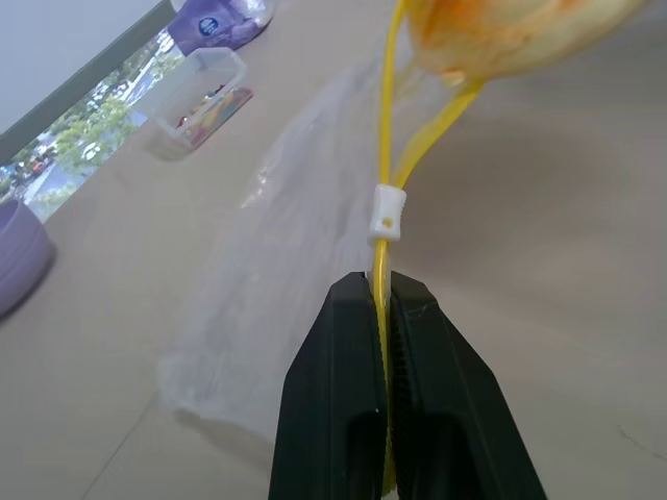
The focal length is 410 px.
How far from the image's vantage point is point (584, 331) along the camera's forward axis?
5.11 inches

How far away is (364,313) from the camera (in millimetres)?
74

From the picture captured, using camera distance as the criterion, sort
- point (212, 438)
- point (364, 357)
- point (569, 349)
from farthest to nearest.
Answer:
point (212, 438) → point (569, 349) → point (364, 357)

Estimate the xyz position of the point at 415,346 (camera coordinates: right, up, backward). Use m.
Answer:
(0.013, -0.015, -0.067)

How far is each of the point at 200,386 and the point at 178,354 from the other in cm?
2.7

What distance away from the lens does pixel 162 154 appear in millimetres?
407

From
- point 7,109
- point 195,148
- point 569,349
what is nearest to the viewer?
point 569,349

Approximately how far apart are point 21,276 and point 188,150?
0.565 feet

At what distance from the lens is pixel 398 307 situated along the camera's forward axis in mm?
75

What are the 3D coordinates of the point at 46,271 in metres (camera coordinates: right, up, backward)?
(-0.262, -0.017, -0.370)

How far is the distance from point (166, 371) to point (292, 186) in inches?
4.69

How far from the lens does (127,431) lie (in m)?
0.194

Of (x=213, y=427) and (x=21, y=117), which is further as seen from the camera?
(x=21, y=117)

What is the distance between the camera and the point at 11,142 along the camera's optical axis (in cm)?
55.3

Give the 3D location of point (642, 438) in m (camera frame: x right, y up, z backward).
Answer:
(0.082, -0.049, -0.108)

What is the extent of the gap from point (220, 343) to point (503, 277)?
0.421ft

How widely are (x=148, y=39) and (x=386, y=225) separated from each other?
69.3 cm

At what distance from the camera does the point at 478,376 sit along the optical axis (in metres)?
0.065

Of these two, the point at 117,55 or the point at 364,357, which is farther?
the point at 117,55

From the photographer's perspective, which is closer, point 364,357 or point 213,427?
point 364,357

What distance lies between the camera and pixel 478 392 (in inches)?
2.46

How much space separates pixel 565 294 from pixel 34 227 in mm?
369

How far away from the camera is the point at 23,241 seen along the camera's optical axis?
31.6 cm
